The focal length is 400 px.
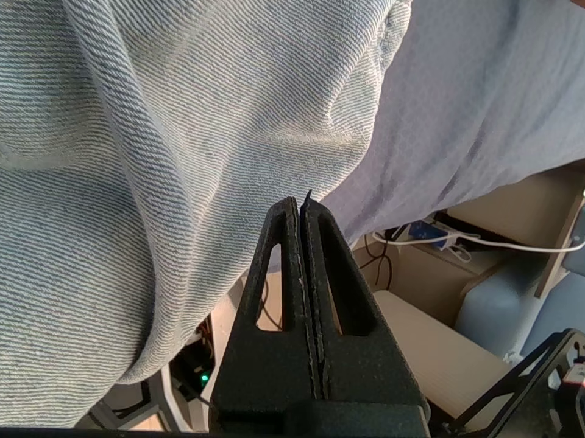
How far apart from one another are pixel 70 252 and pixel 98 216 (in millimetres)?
12

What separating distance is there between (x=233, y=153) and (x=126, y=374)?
8.2cm

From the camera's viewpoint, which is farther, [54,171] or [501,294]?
[501,294]

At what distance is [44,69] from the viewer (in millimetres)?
79

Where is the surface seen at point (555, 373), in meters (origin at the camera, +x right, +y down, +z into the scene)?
(0.250, 0.147, 0.389)

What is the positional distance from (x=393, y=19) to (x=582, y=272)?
48.47 inches

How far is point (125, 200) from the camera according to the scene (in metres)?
0.11

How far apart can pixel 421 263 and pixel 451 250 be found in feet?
0.34

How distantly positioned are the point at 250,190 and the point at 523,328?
4.329 ft

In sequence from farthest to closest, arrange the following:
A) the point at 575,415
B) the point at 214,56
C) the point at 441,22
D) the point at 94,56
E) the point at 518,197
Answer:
1. the point at 518,197
2. the point at 575,415
3. the point at 441,22
4. the point at 214,56
5. the point at 94,56

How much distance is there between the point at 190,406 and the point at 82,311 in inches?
26.78

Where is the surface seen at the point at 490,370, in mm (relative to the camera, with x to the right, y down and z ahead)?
(502, 388, 1031)

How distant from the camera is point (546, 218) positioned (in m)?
1.09

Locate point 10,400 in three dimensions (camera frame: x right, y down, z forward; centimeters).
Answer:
(-6.9, 4.5, 9.0)

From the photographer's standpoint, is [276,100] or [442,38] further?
[442,38]

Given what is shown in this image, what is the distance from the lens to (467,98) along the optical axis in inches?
10.50

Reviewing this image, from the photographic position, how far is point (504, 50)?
0.27 metres

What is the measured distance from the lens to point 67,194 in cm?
9.8

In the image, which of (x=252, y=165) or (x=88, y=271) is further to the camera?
(x=252, y=165)

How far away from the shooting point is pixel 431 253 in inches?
51.88

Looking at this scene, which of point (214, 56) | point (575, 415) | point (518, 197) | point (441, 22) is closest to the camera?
point (214, 56)

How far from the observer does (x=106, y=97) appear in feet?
0.27

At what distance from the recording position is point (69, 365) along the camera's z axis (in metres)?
0.10
